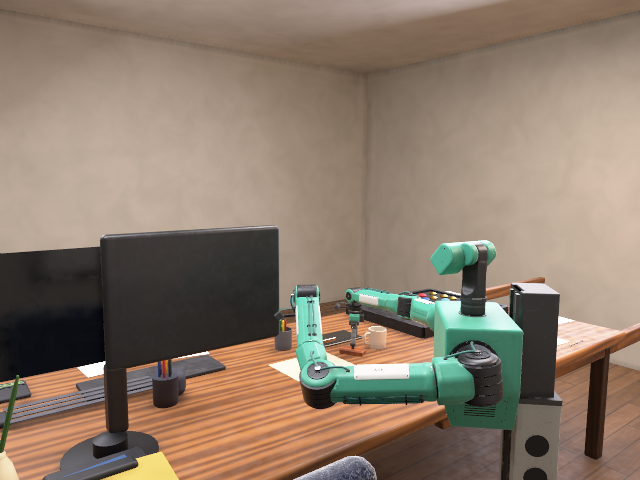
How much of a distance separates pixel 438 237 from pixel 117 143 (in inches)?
141.06

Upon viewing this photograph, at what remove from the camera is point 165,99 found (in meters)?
5.065

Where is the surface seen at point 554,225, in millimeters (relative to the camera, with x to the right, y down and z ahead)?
(2211, -137, 4785)

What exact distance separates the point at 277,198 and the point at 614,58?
141.31 inches

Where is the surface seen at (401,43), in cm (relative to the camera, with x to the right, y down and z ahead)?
(82.7, -199.3, 514.7)

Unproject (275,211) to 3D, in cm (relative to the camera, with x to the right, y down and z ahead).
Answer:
(-52.5, -33.6, 598.2)

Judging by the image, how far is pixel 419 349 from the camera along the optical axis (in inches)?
100.42

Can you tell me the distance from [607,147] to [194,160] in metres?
3.904

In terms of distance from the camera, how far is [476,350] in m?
1.263

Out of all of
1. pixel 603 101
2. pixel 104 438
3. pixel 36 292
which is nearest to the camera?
pixel 36 292

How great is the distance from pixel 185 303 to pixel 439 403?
2.813 feet

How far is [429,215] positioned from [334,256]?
1361 mm

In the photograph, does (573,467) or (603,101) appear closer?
(573,467)

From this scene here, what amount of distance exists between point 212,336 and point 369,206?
5.227 m

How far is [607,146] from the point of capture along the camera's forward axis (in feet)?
14.326

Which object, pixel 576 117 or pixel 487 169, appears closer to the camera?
pixel 576 117

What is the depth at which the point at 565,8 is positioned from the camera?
4071 mm

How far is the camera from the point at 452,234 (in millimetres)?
5733

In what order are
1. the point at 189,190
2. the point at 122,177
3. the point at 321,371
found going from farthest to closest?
the point at 189,190 > the point at 122,177 > the point at 321,371

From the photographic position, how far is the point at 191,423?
69.44 inches

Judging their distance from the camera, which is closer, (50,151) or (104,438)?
(104,438)

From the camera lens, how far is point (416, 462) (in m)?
2.869

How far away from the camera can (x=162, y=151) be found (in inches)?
200.70
